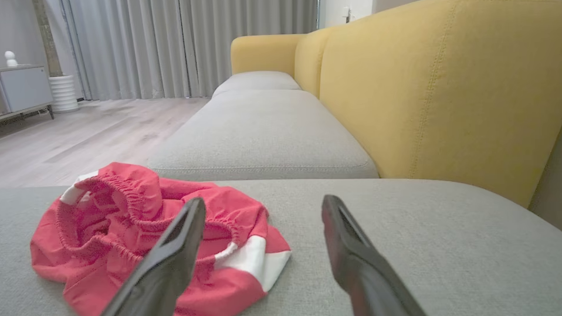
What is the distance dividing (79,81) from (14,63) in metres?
1.134

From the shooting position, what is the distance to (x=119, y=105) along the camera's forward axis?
3.186m

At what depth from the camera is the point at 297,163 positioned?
640 mm

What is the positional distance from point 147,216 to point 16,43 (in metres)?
3.516

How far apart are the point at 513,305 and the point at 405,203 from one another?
176 mm

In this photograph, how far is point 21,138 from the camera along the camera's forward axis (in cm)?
204.3

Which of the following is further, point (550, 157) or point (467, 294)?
point (550, 157)

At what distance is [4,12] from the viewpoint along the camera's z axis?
246.2cm

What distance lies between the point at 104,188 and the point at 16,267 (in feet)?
0.402

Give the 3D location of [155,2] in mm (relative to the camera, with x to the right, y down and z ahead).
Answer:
(-1430, -1763, 3309)

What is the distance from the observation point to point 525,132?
581 millimetres

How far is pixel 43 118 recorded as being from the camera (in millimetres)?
2639

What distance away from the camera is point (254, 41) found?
2765mm

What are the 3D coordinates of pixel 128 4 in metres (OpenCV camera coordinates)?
(-1.737, -1.748, 3.295)

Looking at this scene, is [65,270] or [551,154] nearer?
[65,270]

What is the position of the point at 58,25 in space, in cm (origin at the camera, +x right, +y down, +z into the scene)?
(-254.0, -152.7, 320.0)

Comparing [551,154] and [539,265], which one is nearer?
[539,265]

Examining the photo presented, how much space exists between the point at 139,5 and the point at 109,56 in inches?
27.33

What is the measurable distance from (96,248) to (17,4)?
3696mm

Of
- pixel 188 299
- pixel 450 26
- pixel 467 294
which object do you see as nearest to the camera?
pixel 188 299

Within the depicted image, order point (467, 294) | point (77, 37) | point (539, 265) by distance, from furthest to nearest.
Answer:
1. point (77, 37)
2. point (539, 265)
3. point (467, 294)

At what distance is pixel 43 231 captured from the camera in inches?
9.83

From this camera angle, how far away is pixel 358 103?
0.906m
